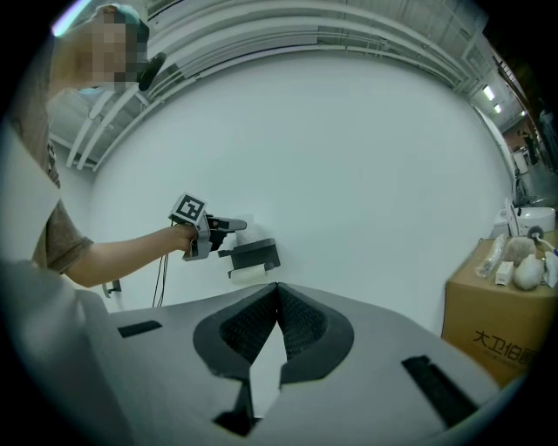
measured depth of the surface at <285, 231> ... 0.45 m
more distant of the surface at <187, 243> / the surface at <282, 219> ... the surface at <282, 219>
viewer distance to the holder shelf located at <255, 254> ... 0.45 m
line length the holder shelf located at <255, 254> to the surface at <178, 273> ... 0.37 m
real distance the surface at <187, 243> to the surface at <297, 137> ... 0.56 m
depth reading for the surface at <359, 159> ... 0.47 m
the surface at <178, 273> z-depth ... 0.47 m
camera depth of the surface at <297, 137> ... 0.51 m
